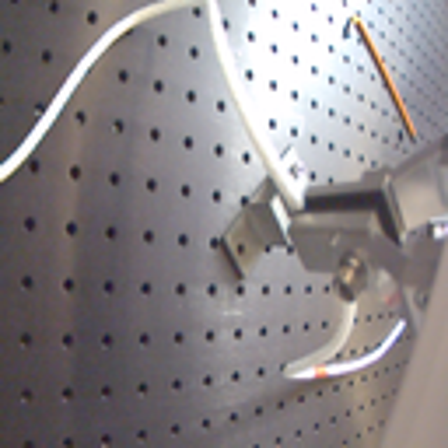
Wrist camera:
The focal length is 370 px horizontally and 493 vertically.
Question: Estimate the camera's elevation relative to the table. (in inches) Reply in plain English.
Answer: The camera is at 8.4 inches.

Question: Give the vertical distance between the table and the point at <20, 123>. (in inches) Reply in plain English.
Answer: Its height is 0.0 inches.

